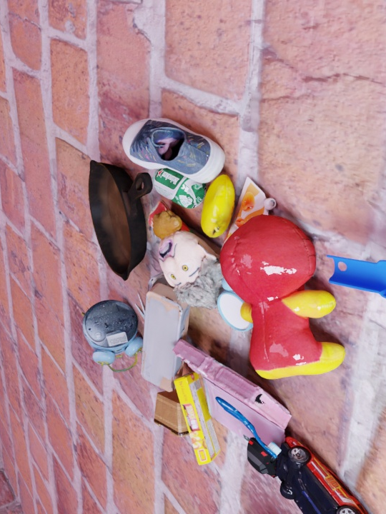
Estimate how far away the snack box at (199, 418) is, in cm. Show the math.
Edge pixels: (184, 375), (210, 462)
Physical size parallel to the image plane ≈ 16.1 cm
Size in the image = √((210 − 184)² + (462 − 375)²) = 91 px
Focal length ≈ 660 px
Depth = focal length × physical size / size in the image = 660 × 16.1 / 91 = 116.8 cm
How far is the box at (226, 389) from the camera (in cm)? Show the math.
Edge pixels: (173, 349), (289, 422)
Physical size parallel to the image plane ≈ 21.9 cm
Size in the image = √((289 − 173)² + (422 − 349)²) = 137 px
Depth = focal length × physical size / size in the image = 660 × 21.9 / 137 = 105.5 cm
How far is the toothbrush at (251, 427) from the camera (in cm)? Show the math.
Edge pixels: (215, 398), (277, 454)
Physical size parallel to the image plane ≈ 12.4 cm
Size in the image = √((277 − 215)² + (454 − 398)²) = 84 px
Depth = focal length × physical size / size in the image = 660 × 12.4 / 84 = 97.4 cm
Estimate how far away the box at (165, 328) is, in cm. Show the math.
Edge pixels: (169, 286), (159, 387)
Physical size parallel to the image plane ≈ 18.2 cm
Size in the image = √((169 − 159)² + (387 − 286)²) = 101 px
Depth = focal length × physical size / size in the image = 660 × 18.2 / 101 = 118.9 cm
